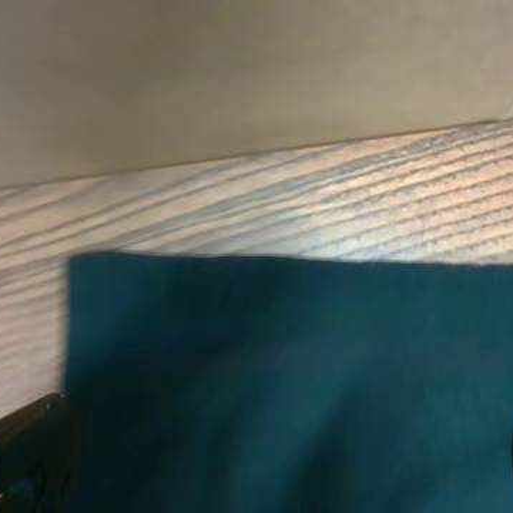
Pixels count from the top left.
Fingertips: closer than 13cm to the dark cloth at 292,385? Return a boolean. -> true
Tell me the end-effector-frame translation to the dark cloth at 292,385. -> 0.2cm left, 6.2cm down, 8.1cm forward
